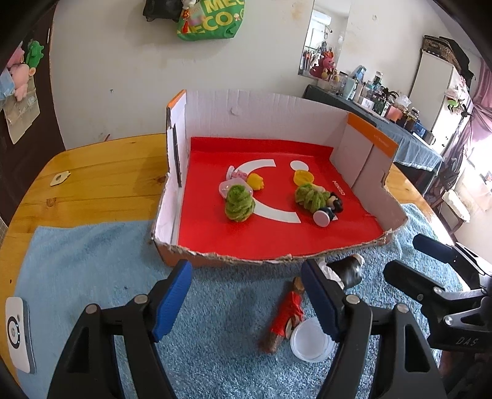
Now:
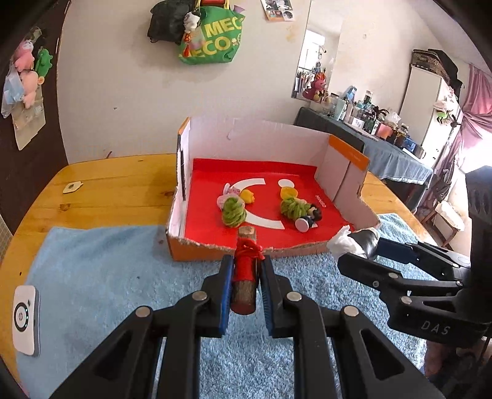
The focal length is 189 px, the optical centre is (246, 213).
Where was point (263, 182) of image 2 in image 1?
[273, 163]
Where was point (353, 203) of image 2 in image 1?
[376, 192]
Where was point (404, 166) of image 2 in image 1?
[414, 152]
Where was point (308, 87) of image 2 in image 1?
[315, 64]
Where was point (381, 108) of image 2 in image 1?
[391, 90]
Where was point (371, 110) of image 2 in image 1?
[381, 91]
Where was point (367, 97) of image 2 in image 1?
[377, 78]
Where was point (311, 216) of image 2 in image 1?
[332, 207]
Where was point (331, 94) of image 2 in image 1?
[339, 72]
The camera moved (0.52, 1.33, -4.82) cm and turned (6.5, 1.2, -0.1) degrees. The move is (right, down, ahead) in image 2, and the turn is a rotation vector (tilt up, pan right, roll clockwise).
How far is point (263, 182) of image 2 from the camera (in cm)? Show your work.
Match in image 1: (273, 163)
Lens distortion: small
With the camera's turn undone = (273, 163) rotated by (-6.5, -1.2, 0.1) degrees = (268, 186)
Disparity in x = 268 - 263 = 5 px, too small to triangulate
Depth by eye: about 35.3 cm
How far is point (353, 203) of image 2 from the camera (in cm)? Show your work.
Match in image 1: (376, 192)
Lens distortion: too large to triangulate
Depth by eye: about 28.5 cm
